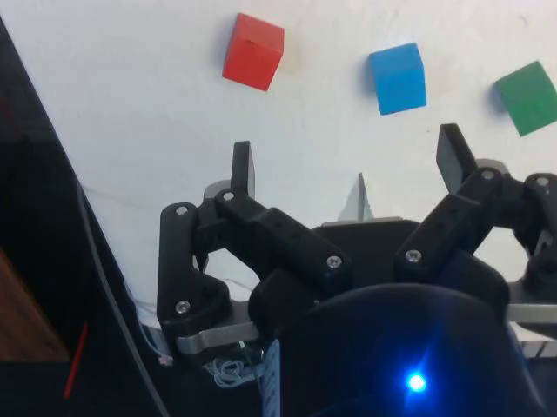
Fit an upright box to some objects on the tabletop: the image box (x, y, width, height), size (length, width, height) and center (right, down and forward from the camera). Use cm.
1. red cube: [223, 13, 62, 78]; [5.1, 5.1, 5.1]; [-2.6, -16.3, 54.7] cm
2. blue cube: [370, 43, 56, 72]; [4.9, 4.8, 5.1]; [12.6, -14.0, 56.4] cm

